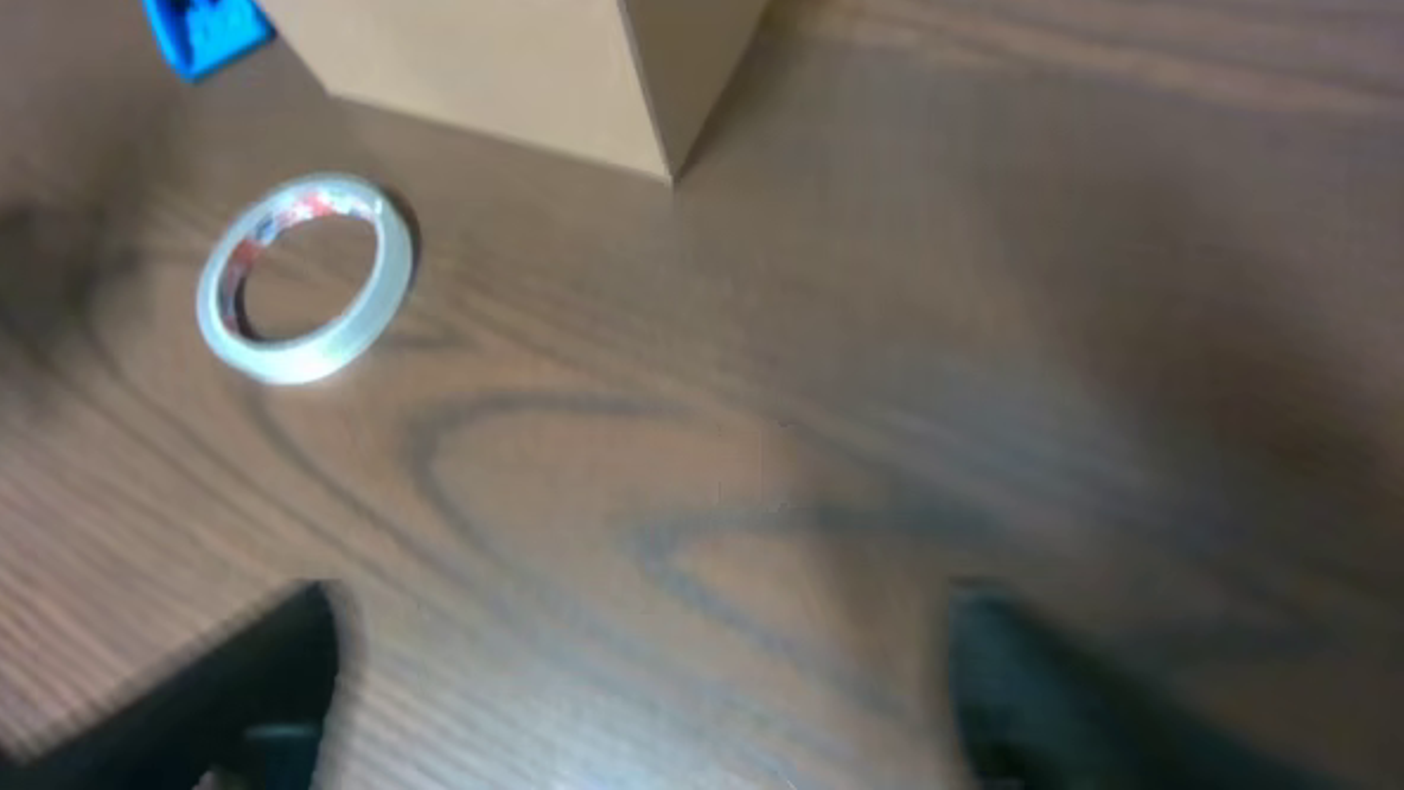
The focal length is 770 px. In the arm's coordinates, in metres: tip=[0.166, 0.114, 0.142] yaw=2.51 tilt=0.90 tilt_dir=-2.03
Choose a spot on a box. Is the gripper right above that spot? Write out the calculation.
Box: pixel (546, 46)
Going straight down, the gripper lands at: (750, 699)
Offset right in the image ≈ -0.052 m
Offset up in the image ≈ 0.207 m
Image right, in the arm's axes = (cos(yaw), sin(yaw)) = (cos(2.51), sin(2.51)) = (-0.807, 0.590)
Image up, in the arm's axes = (-sin(yaw), cos(yaw)) = (-0.590, -0.807)
Move = offset right × image right + offset up × image up = -0.052 × (-0.807, 0.590) + 0.207 × (-0.590, -0.807) = (-0.080, -0.198) m
New position = tip + move = (0.166, 0.114) + (-0.080, -0.198) = (0.086, -0.084) m
Length of the move = √((-0.080)² + (-0.198)²) = 0.214 m
Lined up (within 0.02 m)? 0.214 ≥ 0.02, so no
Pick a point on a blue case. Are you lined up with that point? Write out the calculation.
Blue case: pixel (209, 22)
Going straight down, the gripper lands at: (750, 699)
Offset right in the image ≈ -0.268 m
Offset up in the image ≈ 0.334 m
Image right, in the arm's axes = (cos(yaw), sin(yaw)) = (cos(2.51), sin(2.51)) = (-0.807, 0.590)
Image up, in the arm's axes = (-sin(yaw), cos(yaw)) = (-0.590, -0.807)
Move = offset right × image right + offset up × image up = -0.268 × (-0.807, 0.590) + 0.334 × (-0.590, -0.807) = (0.019, -0.428) m
New position = tip + move = (0.166, 0.114) + (0.019, -0.428) = (0.185, -0.314) m
Length of the move = √(0.019² + (-0.428)²) = 0.428 m
Lined up (within 0.02 m)? 0.428 ≥ 0.02, so no
